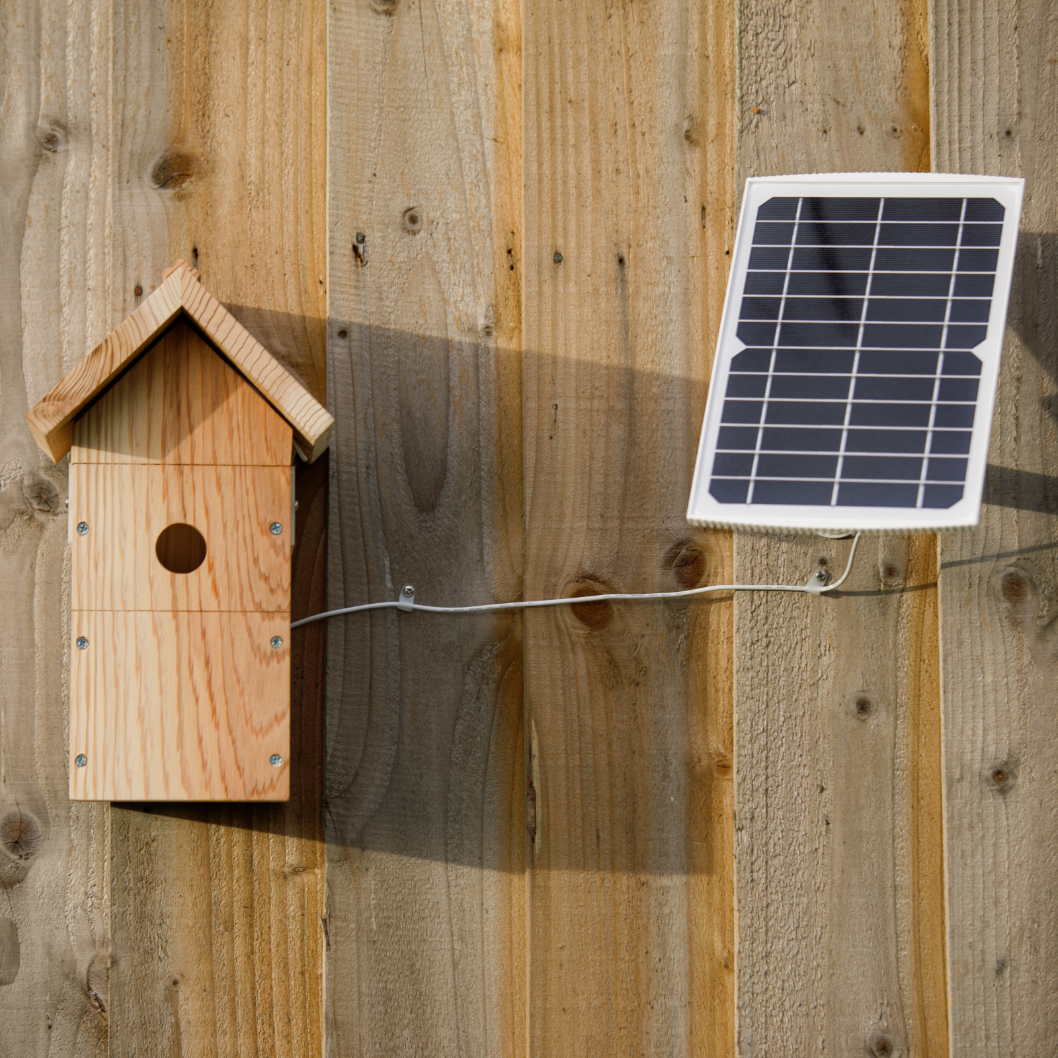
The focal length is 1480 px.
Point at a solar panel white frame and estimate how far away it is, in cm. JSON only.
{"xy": [982, 352], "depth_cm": 82.3}
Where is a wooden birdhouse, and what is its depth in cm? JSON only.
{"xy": [179, 553], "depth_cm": 90.5}
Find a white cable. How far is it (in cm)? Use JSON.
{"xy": [603, 597], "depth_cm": 94.1}
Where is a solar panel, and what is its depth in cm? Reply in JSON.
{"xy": [859, 354], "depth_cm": 84.1}
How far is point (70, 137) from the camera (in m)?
0.96
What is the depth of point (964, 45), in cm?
95.9
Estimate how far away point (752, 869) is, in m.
0.94
